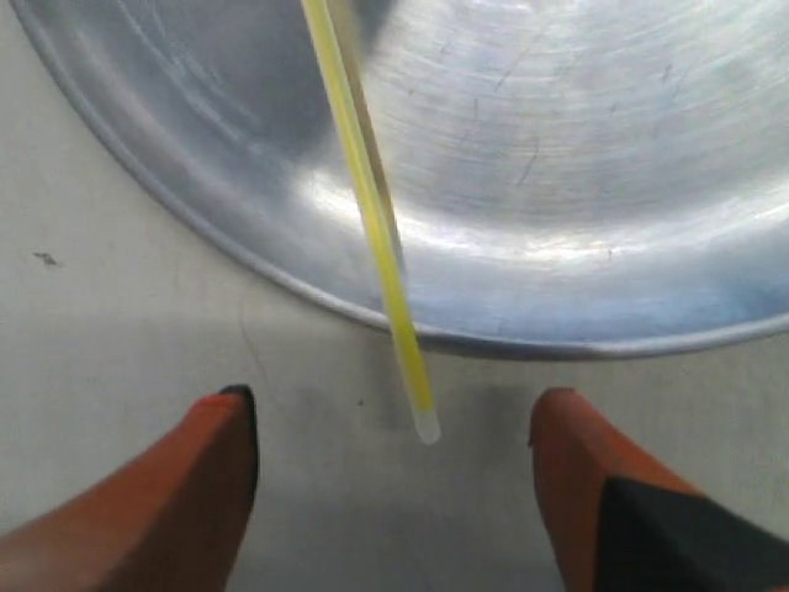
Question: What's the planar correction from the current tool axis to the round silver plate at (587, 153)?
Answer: 4.0 centimeters to the right; 4.9 centimeters up

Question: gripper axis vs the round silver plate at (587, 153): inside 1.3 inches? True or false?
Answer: false

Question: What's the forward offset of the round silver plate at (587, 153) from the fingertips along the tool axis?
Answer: 3.0 centimeters

